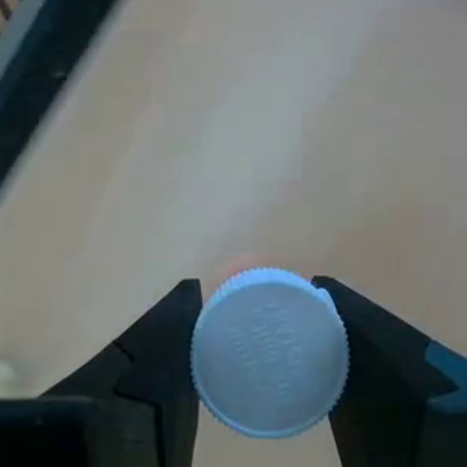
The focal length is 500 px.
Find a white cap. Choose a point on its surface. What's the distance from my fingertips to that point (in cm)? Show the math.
Where the fingertips would meet: pixel (254, 303), depth ~ 11.0 cm
White cap: pixel (269, 357), depth ~ 7.9 cm
Forward = object depth - fingertip depth = 7.9 - 11.0 = -3.1 cm
Right of the fingertips ~ 0.0 cm
Down from the fingertips ~ 0.3 cm
Total distance = sqrt(forward**2 + right**2 + down**2) = sqrt((-3.1)**2 + 0.0**2 + 0.3**2) = 3.1 cm
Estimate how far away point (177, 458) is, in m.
0.073
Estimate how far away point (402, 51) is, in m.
0.183
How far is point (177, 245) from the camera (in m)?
0.200
